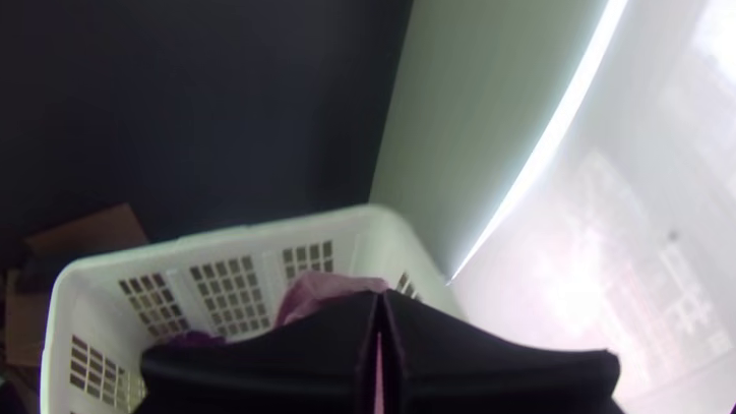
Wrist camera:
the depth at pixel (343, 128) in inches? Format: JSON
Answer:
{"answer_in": 43.7}
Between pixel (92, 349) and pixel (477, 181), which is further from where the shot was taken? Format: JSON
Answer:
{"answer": "pixel (477, 181)"}
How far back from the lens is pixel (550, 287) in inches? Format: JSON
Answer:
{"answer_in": 23.0}
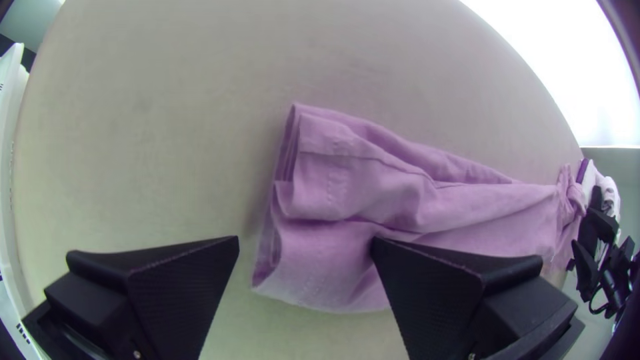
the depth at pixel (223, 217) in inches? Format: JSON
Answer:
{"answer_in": 4.6}
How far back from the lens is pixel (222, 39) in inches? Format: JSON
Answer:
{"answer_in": 4.4}
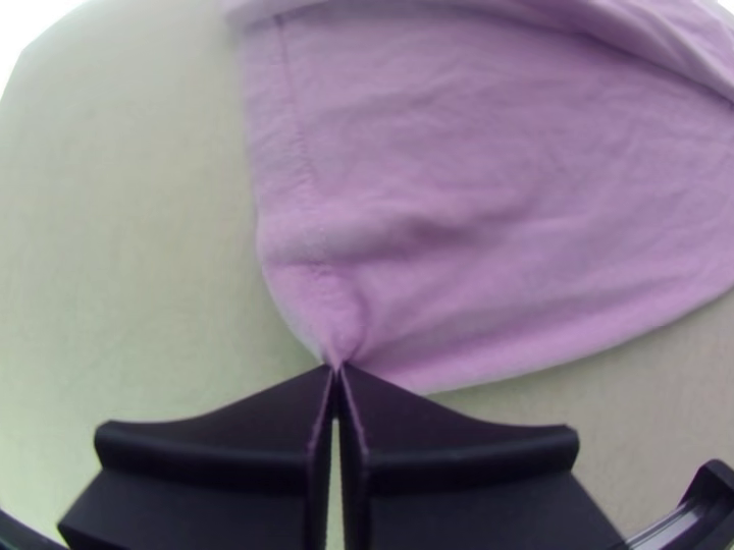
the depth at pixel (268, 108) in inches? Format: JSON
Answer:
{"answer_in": 5.5}
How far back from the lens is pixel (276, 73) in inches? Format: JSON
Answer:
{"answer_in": 5.6}
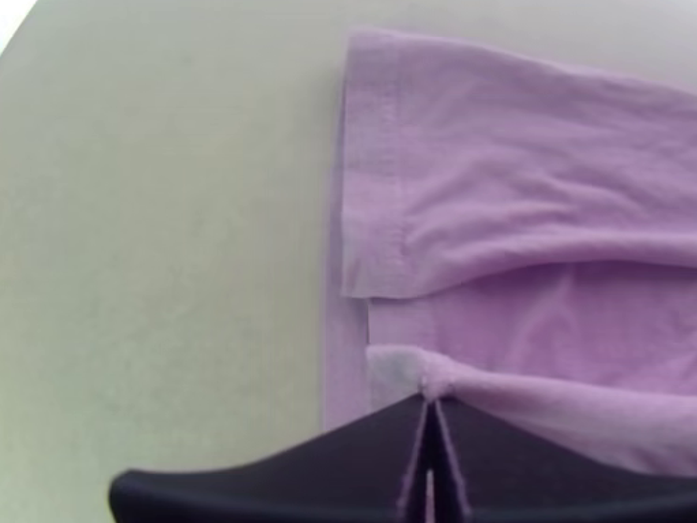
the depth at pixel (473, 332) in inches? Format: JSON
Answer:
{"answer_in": 7.0}
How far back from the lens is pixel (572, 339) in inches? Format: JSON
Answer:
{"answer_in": 6.8}
